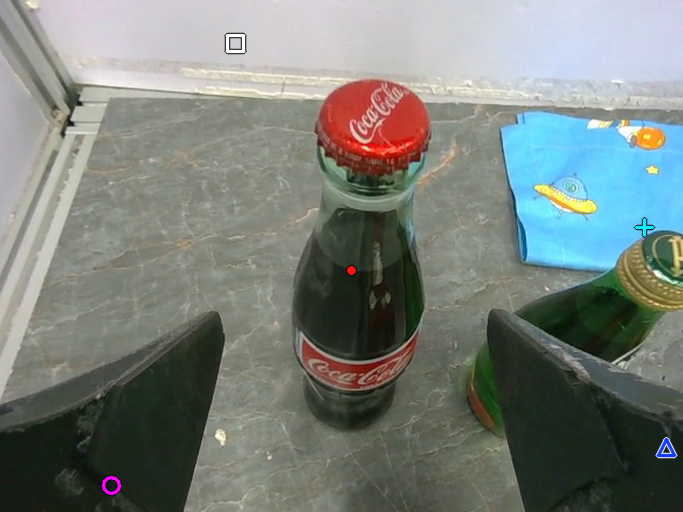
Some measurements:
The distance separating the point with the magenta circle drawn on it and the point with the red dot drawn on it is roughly 8.3 centimeters.
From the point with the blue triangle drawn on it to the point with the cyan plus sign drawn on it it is 39.0 centimeters.
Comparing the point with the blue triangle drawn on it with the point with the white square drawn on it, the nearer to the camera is the point with the blue triangle drawn on it.
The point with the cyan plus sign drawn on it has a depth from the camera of 38.0 centimeters.
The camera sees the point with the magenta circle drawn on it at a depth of 8.4 centimeters.
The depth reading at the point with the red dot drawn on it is 14.3 centimeters.
